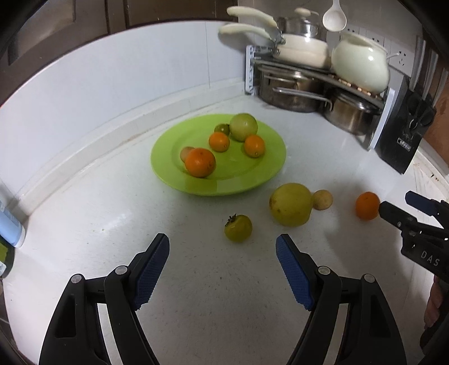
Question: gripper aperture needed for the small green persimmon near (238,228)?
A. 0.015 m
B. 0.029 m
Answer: B

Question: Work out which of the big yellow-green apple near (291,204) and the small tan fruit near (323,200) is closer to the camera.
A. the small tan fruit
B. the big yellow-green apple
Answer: B

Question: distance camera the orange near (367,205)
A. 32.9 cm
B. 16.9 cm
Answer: B

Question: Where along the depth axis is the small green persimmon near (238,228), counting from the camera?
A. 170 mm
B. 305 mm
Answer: A

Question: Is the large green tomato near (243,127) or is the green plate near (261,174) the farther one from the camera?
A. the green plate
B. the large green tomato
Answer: B

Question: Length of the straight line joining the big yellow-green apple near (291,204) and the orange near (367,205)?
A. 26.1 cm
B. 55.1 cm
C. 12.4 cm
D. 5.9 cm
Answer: C

